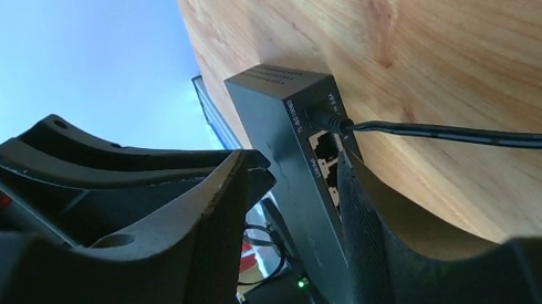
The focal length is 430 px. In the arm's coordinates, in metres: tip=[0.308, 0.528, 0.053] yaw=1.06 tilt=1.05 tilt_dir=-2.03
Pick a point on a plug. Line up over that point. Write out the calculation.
Plug: at (334, 123)
Spot straight below the gripper: (366, 118)
Offset right in the picture ≈ -0.011 m
Offset up in the picture ≈ -0.013 m
Picture right, in the arm's axes = (cos(yaw), sin(yaw)) = (cos(1.06), sin(1.06)) = (0.489, 0.872)
Picture up, in the arm's axes = (-sin(yaw), cos(yaw)) = (-0.872, 0.489)
Move = offset right × picture right + offset up × picture up = -0.011 × (0.489, 0.872) + (-0.013) × (-0.872, 0.489) = (0.006, -0.016) m
New position = tip + move = (0.308, 0.528) + (0.006, -0.016) = (0.314, 0.512) m
Distance to move = √(0.006² + (-0.016)²) = 0.017 m
Lined up before moving (within 0.02 m)? 0.017 < 0.02, so yes
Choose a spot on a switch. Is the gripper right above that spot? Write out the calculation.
Switch: at (302, 148)
Spot straight below the gripper: (366, 118)
Offset right in the picture ≈ -0.014 m
Offset up in the picture ≈ -0.026 m
Picture right, in the arm's axes = (cos(yaw), sin(yaw)) = (cos(1.06), sin(1.06)) = (0.489, 0.872)
Picture up, in the arm's axes = (-sin(yaw), cos(yaw)) = (-0.872, 0.489)
Move = offset right × picture right + offset up × picture up = -0.014 × (0.489, 0.872) + (-0.026) × (-0.872, 0.489) = (0.016, -0.025) m
New position = tip + move = (0.308, 0.528) + (0.016, -0.025) = (0.324, 0.503) m
Distance to move = √(0.016² + (-0.025)²) = 0.030 m
Lined up (within 0.02 m)? 0.030 ≥ 0.02, so no
